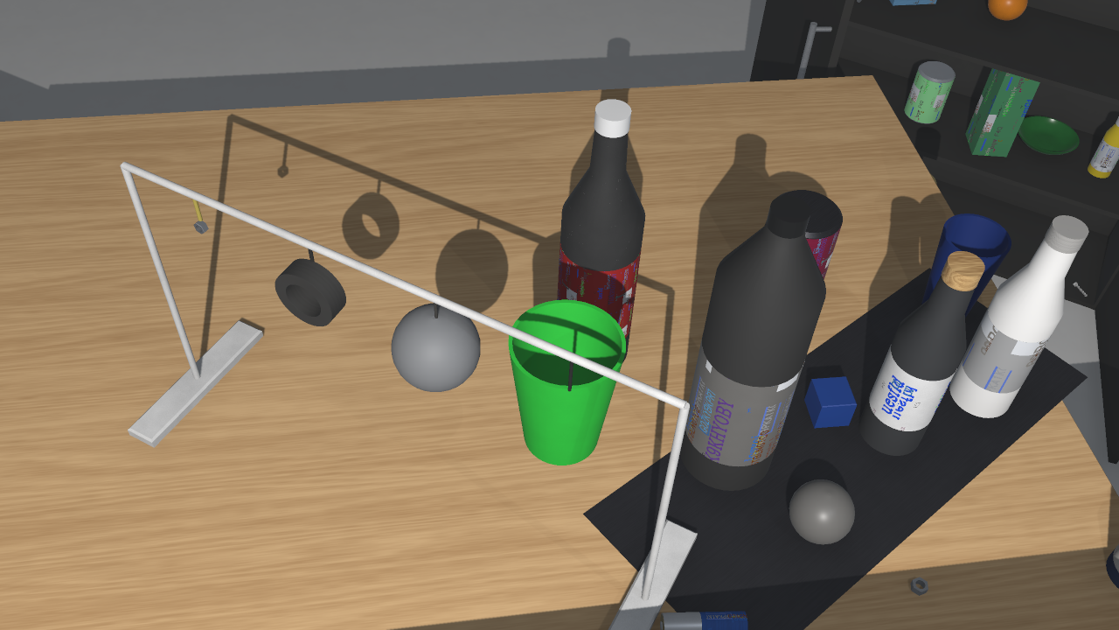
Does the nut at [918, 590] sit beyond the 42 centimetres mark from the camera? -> Yes.
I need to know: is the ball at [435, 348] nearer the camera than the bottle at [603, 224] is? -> Yes.
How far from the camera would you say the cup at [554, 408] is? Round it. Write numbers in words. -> Seventy-six centimetres.
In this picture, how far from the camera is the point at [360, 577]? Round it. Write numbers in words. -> Ninety centimetres.
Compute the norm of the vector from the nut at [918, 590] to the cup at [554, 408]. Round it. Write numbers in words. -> Thirty-nine centimetres.
